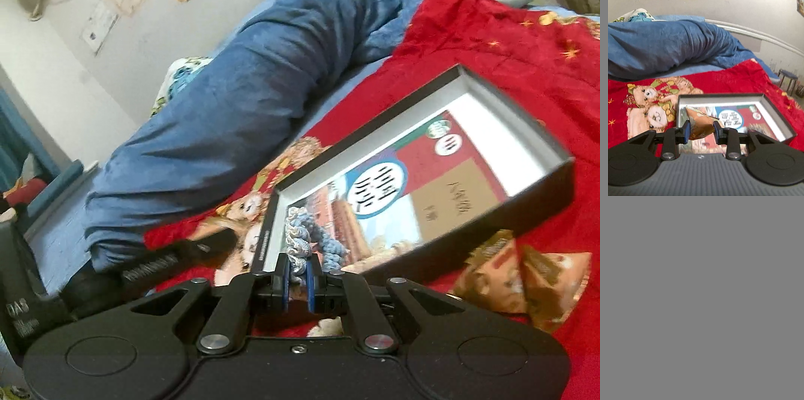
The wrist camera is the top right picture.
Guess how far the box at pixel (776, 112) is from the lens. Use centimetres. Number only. 32.9
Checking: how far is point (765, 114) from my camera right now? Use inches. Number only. 13.9
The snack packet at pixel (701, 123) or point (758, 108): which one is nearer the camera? snack packet at pixel (701, 123)
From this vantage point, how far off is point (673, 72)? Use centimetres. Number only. 58.7
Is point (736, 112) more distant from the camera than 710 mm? no
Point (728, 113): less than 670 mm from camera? yes
